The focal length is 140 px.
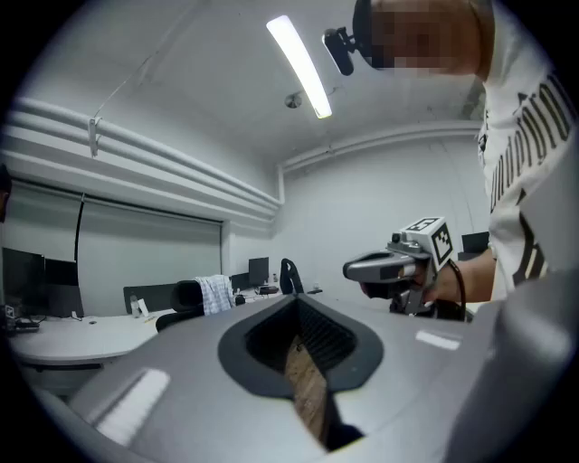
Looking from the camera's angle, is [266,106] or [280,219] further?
[280,219]

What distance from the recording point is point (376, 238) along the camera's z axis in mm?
1766

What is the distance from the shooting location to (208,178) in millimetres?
1242

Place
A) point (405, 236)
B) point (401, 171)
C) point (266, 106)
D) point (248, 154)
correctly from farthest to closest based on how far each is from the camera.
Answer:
point (248, 154)
point (401, 171)
point (266, 106)
point (405, 236)

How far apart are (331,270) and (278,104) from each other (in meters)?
2.537

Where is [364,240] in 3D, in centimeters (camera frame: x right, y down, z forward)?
(107.4, 14.1, 185.1)

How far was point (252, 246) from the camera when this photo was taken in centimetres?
215.7

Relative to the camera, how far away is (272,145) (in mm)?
2180

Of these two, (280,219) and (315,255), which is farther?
(280,219)

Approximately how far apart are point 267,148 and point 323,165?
107.1 cm

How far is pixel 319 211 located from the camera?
88.09 inches

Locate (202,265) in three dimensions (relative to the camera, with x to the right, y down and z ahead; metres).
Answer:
(-1.121, 0.434, 1.533)

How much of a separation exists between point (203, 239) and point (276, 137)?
6.400 ft

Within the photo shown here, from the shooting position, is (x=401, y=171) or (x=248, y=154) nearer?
(x=401, y=171)

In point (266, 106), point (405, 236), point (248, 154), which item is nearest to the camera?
point (405, 236)

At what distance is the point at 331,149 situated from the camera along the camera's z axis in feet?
5.946

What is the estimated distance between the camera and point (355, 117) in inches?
63.93

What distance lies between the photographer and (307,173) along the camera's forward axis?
244.5cm

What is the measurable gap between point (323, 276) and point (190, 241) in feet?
6.382

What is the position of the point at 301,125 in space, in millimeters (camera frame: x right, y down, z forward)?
(174, -1657, 1809)

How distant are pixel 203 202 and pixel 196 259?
722mm

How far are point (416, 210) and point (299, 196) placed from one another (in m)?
1.893

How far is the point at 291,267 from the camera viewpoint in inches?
61.78
